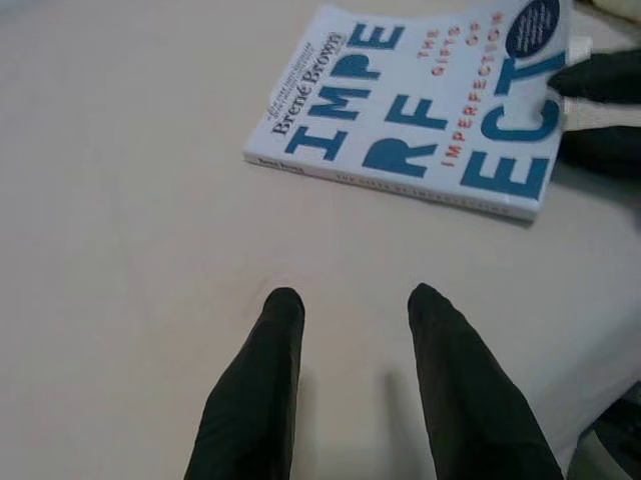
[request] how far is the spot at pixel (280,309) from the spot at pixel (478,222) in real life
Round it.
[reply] 16cm
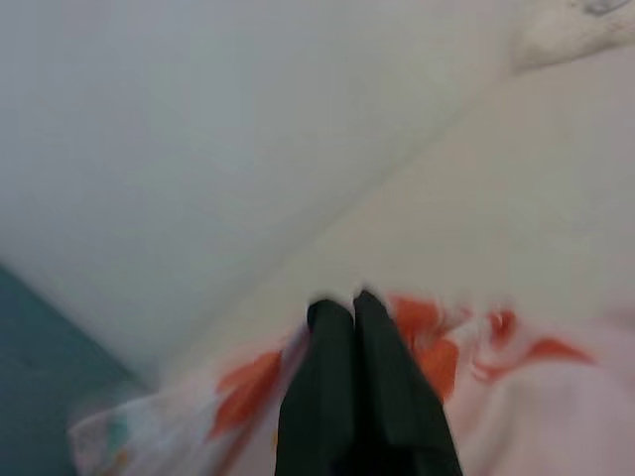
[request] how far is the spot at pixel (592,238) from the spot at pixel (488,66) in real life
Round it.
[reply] 75cm
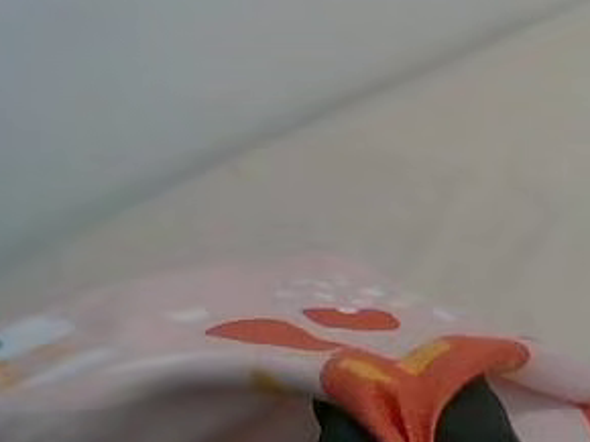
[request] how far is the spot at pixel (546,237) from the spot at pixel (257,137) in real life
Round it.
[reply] 33cm
